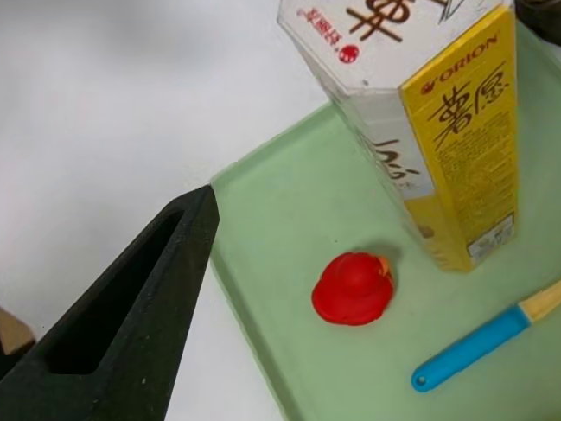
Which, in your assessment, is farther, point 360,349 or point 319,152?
point 319,152

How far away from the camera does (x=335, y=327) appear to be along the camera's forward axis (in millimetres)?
352

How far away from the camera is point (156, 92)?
1.563 ft

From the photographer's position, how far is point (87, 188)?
46.6 centimetres

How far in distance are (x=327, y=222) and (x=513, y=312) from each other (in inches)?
5.35

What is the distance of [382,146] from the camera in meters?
0.186

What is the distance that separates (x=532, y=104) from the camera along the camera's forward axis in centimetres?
35.3

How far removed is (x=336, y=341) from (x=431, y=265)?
7.6cm

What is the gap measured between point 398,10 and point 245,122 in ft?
0.919

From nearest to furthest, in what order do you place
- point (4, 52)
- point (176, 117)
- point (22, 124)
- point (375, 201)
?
point (375, 201) < point (176, 117) < point (22, 124) < point (4, 52)

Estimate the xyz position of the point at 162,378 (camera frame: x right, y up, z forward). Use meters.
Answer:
(-0.019, -0.027, 0.095)

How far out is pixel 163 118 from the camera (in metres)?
0.464

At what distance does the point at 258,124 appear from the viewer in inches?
16.94

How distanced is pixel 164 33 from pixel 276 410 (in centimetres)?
32.2

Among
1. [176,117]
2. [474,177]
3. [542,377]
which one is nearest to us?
[474,177]

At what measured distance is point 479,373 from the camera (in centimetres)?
30.9

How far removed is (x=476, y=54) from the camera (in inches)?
6.21

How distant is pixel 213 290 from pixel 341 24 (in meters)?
0.261

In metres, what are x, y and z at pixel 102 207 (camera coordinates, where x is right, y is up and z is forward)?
(-0.132, 0.002, 0.455)

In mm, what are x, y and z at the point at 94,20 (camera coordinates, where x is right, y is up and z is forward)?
(-159, 167, 532)

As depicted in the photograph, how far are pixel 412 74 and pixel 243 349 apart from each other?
0.859ft

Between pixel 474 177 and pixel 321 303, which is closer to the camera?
pixel 474 177
